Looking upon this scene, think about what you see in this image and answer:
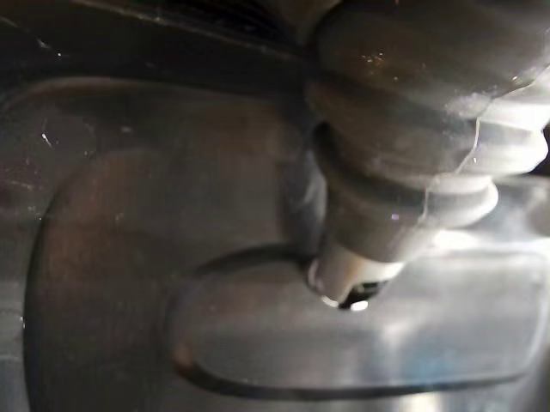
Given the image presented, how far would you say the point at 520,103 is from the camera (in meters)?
0.074

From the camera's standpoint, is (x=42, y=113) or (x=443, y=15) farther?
(x=42, y=113)

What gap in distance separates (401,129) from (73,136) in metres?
0.134

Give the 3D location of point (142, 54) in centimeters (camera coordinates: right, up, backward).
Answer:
(-6.2, 7.0, -11.2)

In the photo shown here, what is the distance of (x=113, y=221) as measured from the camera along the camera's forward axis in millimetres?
122

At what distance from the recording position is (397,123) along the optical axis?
0.236 ft

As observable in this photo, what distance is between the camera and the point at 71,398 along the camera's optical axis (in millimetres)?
122

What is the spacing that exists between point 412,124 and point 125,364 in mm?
162

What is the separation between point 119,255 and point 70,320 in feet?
0.123

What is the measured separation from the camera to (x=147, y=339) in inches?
5.10

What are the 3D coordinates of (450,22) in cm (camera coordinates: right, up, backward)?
(4.2, 4.8, -6.4)

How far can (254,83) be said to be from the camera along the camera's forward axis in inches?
4.74

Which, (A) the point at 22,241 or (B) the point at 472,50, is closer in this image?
(B) the point at 472,50

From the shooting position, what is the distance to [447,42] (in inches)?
2.67

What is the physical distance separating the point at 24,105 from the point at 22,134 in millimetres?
12

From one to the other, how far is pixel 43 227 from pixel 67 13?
3.53 inches

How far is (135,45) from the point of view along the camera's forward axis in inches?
4.30

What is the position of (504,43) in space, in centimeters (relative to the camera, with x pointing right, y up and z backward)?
(5.6, 4.4, -6.5)

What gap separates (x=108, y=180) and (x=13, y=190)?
0.120 ft

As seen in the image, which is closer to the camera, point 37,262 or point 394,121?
point 394,121

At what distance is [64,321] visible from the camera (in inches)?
4.73
